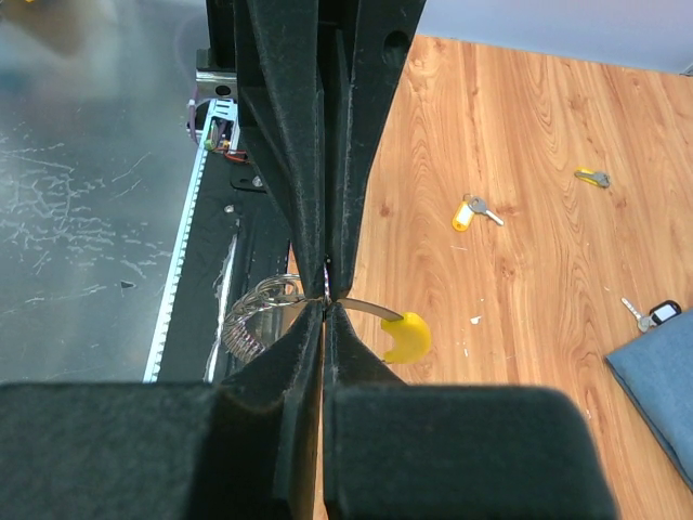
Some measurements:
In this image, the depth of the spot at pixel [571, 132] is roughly 0.65 m.
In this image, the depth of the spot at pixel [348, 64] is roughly 0.12 m.
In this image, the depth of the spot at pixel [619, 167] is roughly 0.63 m.
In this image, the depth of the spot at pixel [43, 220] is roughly 0.48 m.
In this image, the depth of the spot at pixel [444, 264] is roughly 0.52 m.
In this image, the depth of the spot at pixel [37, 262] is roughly 0.46 m.
